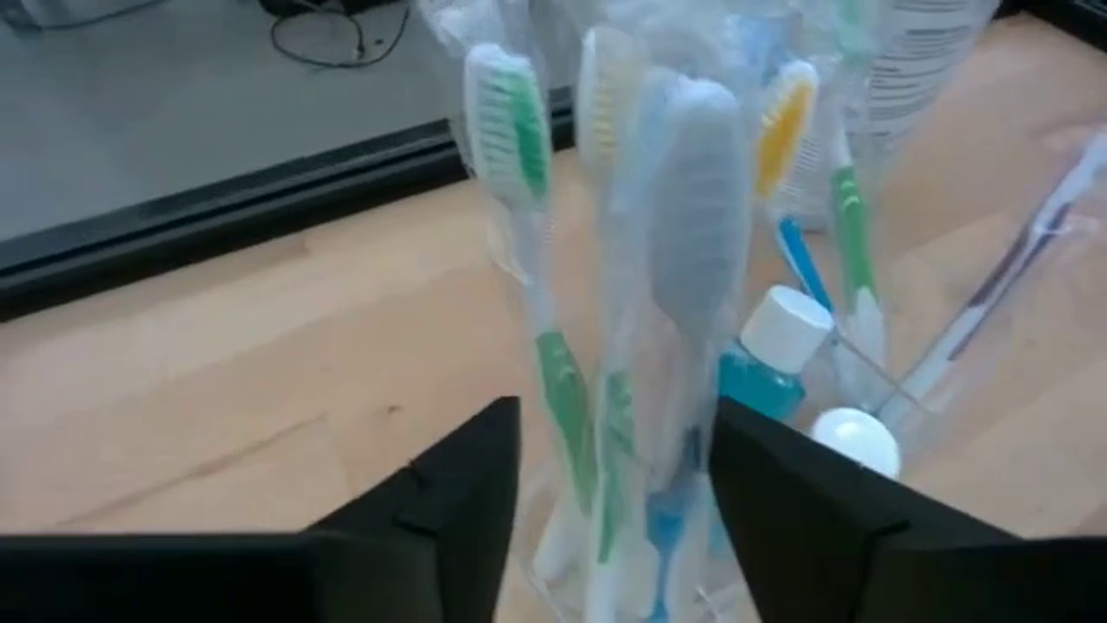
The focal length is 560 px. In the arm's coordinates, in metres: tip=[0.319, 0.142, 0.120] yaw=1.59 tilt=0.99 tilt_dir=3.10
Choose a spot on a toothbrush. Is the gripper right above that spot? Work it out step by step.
Toothbrush: at (509, 115)
Where the gripper would land: (555, 564)
Offset right in the image ~ -0.022 m
Offset up in the image ~ 0.042 m
Image right, in the arm's axes = (cos(yaw), sin(yaw)) = (cos(1.59), sin(1.59)) = (-0.019, 1.000)
Image up, in the arm's axes = (-sin(yaw), cos(yaw)) = (-1.000, -0.019)
Move = offset right * image right + offset up * image up = -0.022 * (-0.019, 1.000) + 0.042 * (-1.000, -0.019) = (-0.042, -0.023) m
Goal = tip + move = (0.319, 0.142) + (-0.042, -0.023) = (0.277, 0.119) m
Distance to move = sqrt((-0.042)**2 + (-0.023)**2) = 0.048 m
Lined up (within 0.02 m)? 0.048 >= 0.02, so no
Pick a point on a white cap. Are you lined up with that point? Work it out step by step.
White cap: at (789, 322)
Where the gripper would land: (555, 564)
Offset right in the image ~ 0.066 m
Offset up in the image ~ 0.052 m
Image right, in the arm's axes = (cos(yaw), sin(yaw)) = (cos(1.59), sin(1.59)) = (-0.019, 1.000)
Image up, in the arm's axes = (-sin(yaw), cos(yaw)) = (-1.000, -0.019)
Move = offset right * image right + offset up * image up = 0.066 * (-0.019, 1.000) + 0.052 * (-1.000, -0.019) = (-0.053, 0.065) m
Goal = tip + move = (0.319, 0.142) + (-0.053, 0.065) = (0.266, 0.207) m
Distance to move = sqrt((-0.053)**2 + 0.065**2) = 0.084 m
Lined up (within 0.02 m)? 0.084 >= 0.02, so no
